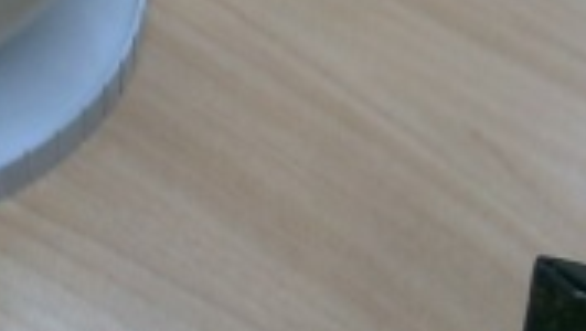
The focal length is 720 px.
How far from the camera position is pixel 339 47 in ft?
0.814

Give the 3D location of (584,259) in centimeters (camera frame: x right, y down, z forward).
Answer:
(8.6, 2.9, 22.9)

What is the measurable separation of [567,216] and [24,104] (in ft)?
0.543

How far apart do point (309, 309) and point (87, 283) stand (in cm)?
6.0

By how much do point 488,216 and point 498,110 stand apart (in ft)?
0.136

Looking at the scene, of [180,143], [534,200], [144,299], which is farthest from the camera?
[534,200]

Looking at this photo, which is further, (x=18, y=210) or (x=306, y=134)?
(x=306, y=134)

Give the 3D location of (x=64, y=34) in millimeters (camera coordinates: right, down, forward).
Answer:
(-65, -37, 203)

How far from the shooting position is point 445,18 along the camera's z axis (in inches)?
10.57

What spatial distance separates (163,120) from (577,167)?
0.438 ft

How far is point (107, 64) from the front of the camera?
0.204 m

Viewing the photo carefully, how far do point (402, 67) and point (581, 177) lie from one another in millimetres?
66

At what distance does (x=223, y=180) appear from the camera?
209mm

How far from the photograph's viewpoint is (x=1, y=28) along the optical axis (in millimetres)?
157

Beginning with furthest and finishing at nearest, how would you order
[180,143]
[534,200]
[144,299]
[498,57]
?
1. [498,57]
2. [534,200]
3. [180,143]
4. [144,299]

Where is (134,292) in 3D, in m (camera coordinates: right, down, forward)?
(-0.042, 0.033, 0.183)

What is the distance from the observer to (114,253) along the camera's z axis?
0.613 ft

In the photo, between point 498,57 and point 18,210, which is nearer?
point 18,210

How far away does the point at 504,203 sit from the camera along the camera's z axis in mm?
232

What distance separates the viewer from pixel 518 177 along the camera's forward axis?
0.239 metres

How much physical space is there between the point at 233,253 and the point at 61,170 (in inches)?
2.10

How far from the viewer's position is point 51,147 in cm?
18.8

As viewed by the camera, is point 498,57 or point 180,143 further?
point 498,57
